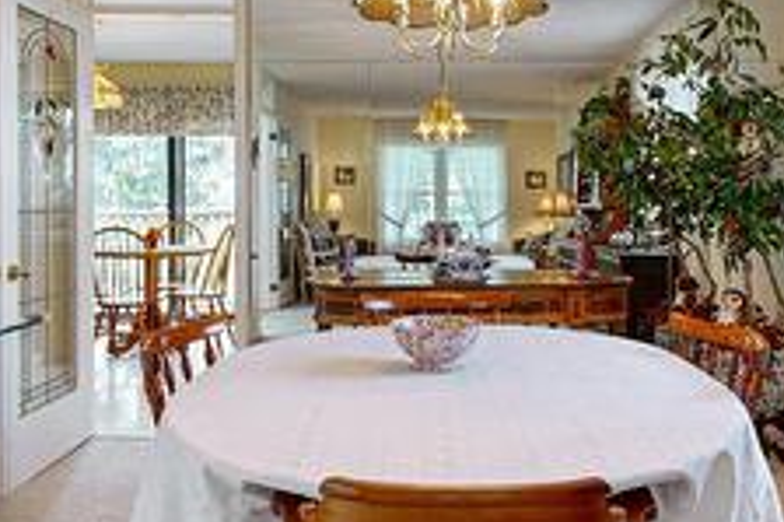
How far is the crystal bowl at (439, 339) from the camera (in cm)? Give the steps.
Opposite edges: (390, 328), (478, 328)
Actual size ≈ 21.7 cm
Size in the image = 478 - 390 = 88 px
Focal length ≈ 860 px
Distance = focal length · actual size / size in the image = 860 · 21.7 / 88 = 212.1 cm
